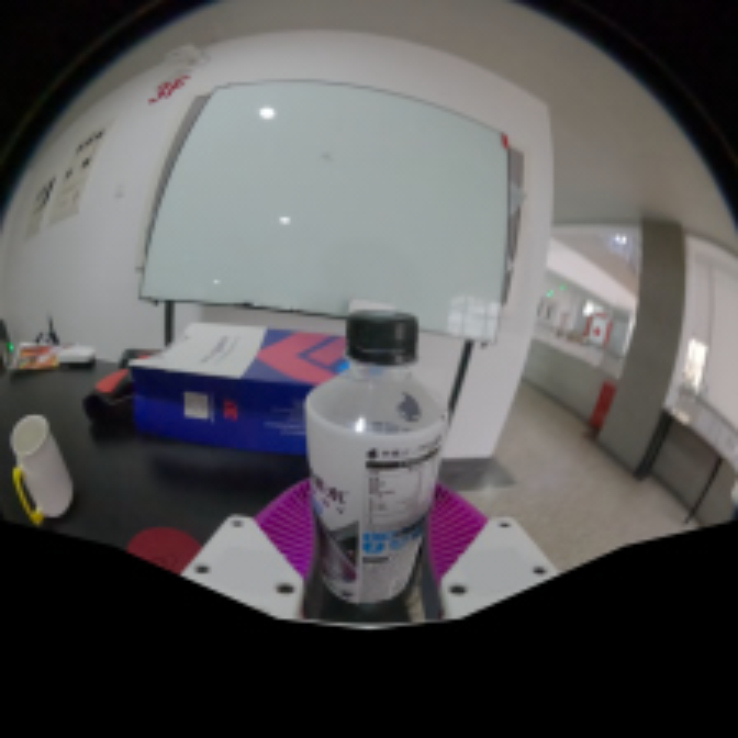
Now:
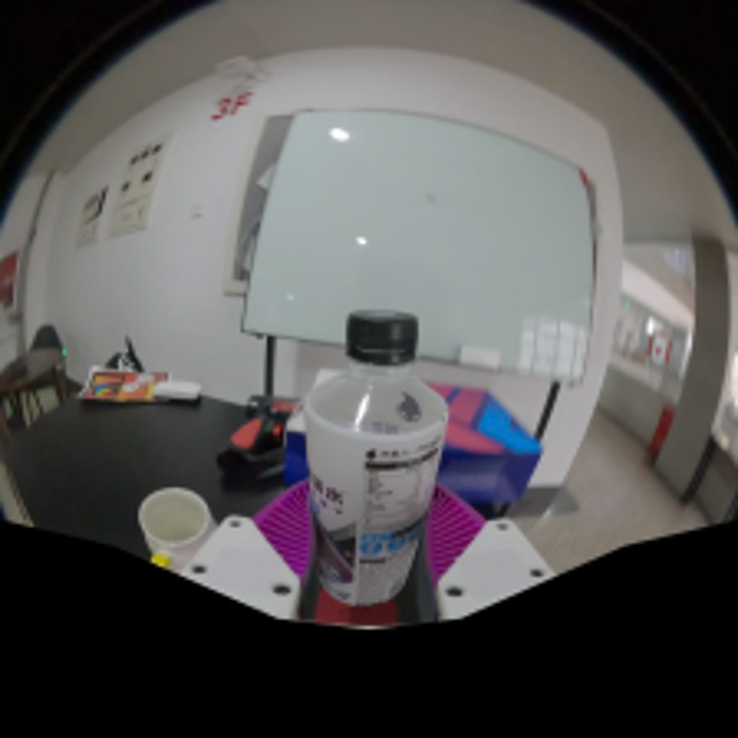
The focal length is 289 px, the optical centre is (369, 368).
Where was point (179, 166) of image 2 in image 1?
[113, 149]
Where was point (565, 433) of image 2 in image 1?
[487, 402]
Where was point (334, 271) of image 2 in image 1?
[224, 231]
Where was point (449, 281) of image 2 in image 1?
[340, 235]
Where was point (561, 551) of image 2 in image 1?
hidden
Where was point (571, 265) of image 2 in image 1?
[481, 221]
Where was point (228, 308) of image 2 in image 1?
[140, 283]
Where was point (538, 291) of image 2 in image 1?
[440, 246]
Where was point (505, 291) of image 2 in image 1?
[402, 245]
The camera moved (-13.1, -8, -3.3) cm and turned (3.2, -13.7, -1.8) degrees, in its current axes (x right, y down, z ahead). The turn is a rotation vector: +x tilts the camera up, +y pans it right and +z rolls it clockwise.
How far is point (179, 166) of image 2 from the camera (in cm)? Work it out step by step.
Same point in image 1: (113, 149)
Lens distortion: too large to triangulate
Estimated depth ≈ 109.3 cm
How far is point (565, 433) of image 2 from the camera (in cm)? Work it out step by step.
Same point in image 1: (487, 402)
Lens distortion: too large to triangulate
Estimated depth ≈ 142.3 cm
